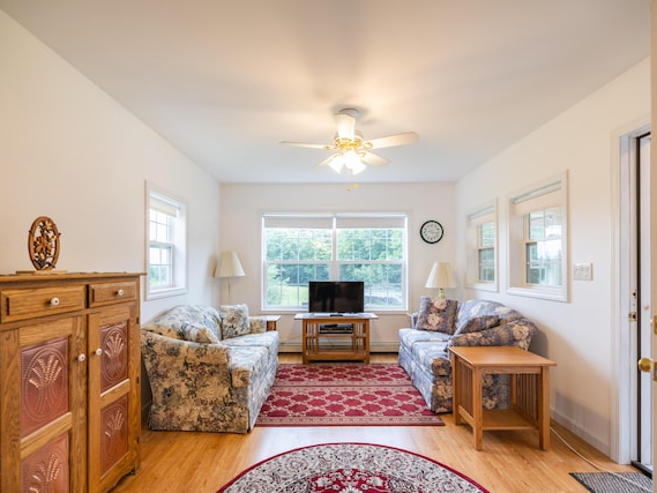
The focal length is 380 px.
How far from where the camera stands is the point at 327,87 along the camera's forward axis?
2.56m

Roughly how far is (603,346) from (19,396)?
3.29 m

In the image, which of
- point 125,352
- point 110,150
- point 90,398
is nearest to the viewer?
point 90,398

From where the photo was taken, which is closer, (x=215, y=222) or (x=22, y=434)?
(x=22, y=434)

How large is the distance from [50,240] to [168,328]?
149 cm

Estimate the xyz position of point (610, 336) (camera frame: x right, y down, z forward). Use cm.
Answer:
(189, 60, 252)

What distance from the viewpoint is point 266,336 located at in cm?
427

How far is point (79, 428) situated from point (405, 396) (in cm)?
281

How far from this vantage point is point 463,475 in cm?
231

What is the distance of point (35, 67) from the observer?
2.02 meters

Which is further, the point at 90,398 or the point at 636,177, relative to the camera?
the point at 636,177

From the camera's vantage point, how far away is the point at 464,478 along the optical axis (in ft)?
7.46

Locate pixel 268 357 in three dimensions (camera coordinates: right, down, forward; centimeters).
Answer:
(-61, 112, 378)

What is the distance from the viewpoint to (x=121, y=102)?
282cm

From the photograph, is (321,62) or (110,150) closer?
(321,62)

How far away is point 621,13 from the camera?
183 cm

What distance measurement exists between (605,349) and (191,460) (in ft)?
9.53

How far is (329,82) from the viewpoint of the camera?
250cm

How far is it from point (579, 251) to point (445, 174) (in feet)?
8.39

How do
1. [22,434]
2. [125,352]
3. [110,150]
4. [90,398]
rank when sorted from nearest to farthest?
1. [22,434]
2. [90,398]
3. [125,352]
4. [110,150]

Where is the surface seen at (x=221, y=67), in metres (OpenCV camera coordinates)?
(-0.67, -1.11, 2.32)

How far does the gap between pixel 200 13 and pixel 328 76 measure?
866mm

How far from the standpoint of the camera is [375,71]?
7.73 ft
